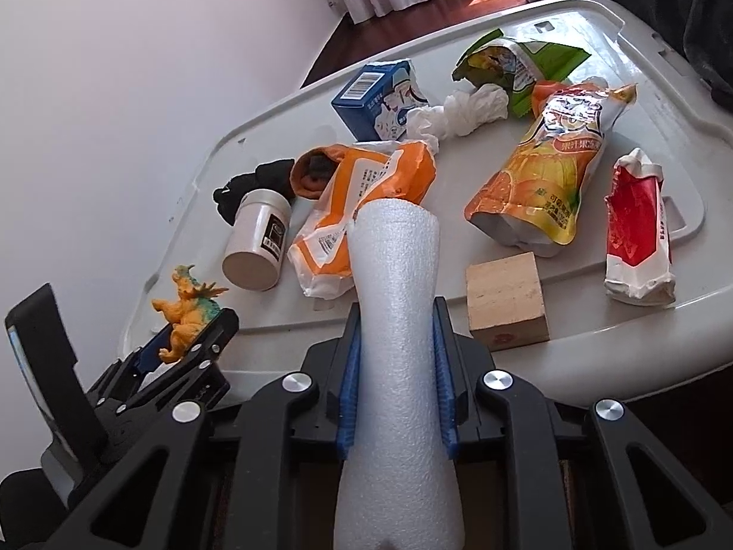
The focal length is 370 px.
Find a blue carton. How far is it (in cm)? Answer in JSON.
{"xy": [373, 105], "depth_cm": 31.1}
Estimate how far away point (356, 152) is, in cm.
27.3
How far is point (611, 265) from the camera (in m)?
0.146
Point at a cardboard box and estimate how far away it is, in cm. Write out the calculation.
Location: (503, 290)
Edge pixels: (467, 310), (542, 296)
Apparent size = sqrt((542 - 467)**2 + (310 - 296)**2) = 76 px
Physical size ~ 3.5 cm
Distance from the camera = focal length * physical size / apparent size = 370 * 3.5 / 76 = 17.0 cm
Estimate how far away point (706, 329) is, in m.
0.123
